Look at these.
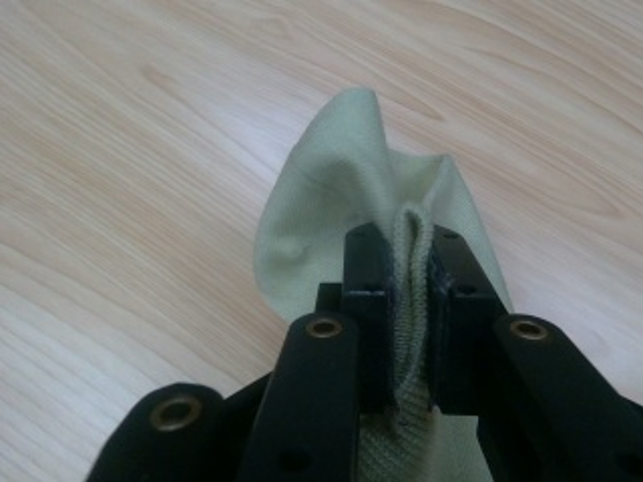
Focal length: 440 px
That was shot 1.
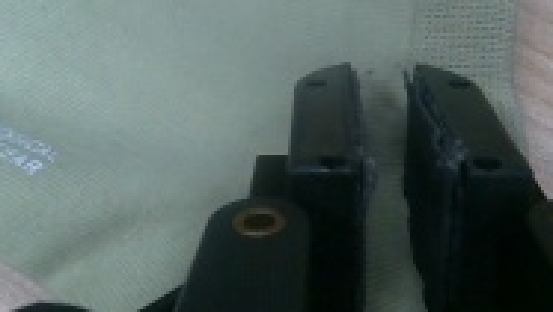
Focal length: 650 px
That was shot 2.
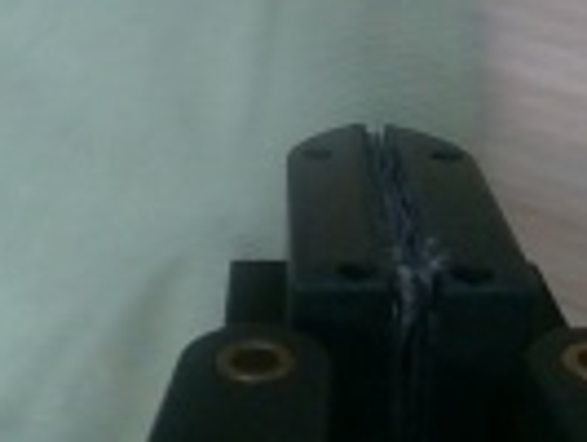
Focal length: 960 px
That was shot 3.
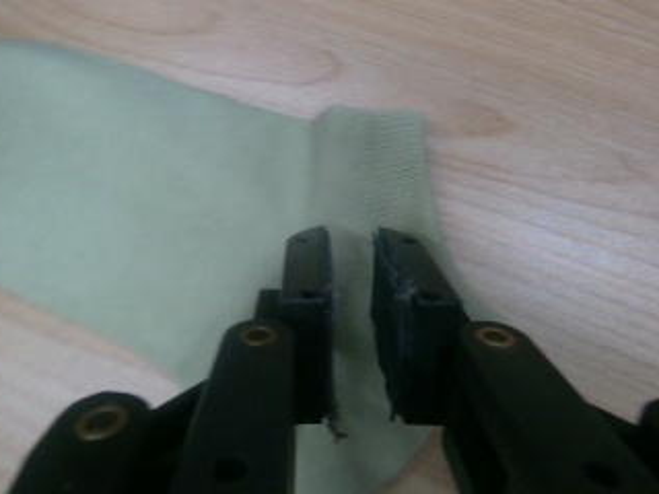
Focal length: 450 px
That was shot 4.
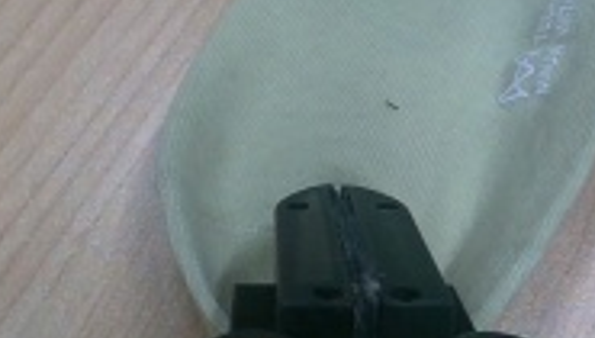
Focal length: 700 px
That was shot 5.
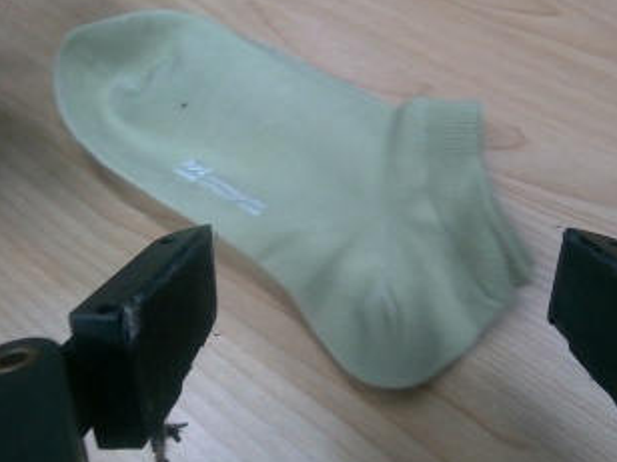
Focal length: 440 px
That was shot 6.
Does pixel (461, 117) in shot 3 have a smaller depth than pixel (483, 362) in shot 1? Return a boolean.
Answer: False
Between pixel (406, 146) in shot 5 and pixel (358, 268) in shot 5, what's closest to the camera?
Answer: pixel (358, 268) in shot 5
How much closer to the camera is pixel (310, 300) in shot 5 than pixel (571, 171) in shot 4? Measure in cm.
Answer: 4.7
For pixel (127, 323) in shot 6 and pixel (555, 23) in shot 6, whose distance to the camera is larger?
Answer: pixel (555, 23) in shot 6
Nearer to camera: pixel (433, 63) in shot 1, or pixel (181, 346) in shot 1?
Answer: pixel (181, 346) in shot 1
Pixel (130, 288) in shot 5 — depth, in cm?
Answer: 11.1
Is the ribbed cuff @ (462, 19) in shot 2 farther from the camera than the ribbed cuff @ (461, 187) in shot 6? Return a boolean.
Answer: False
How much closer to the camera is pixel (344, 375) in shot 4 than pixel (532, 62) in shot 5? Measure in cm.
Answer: 2.4
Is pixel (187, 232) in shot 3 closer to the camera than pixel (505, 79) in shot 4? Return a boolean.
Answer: True
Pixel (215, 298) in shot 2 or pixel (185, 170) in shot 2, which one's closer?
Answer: pixel (215, 298) in shot 2
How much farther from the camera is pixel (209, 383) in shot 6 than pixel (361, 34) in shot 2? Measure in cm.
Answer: 5.0
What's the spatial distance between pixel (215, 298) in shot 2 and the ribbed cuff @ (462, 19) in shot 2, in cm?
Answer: 6.1
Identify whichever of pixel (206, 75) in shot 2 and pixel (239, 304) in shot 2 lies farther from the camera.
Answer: pixel (206, 75) in shot 2
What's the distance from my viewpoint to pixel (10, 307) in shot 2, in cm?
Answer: 9.8
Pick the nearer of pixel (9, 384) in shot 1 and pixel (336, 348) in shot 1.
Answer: pixel (336, 348) in shot 1
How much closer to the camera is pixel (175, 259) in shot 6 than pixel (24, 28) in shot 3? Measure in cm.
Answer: 2.8
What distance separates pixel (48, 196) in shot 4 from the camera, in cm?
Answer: 10.9
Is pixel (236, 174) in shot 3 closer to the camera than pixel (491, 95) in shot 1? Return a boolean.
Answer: True
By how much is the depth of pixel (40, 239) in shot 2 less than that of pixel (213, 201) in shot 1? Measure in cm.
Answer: 11.1
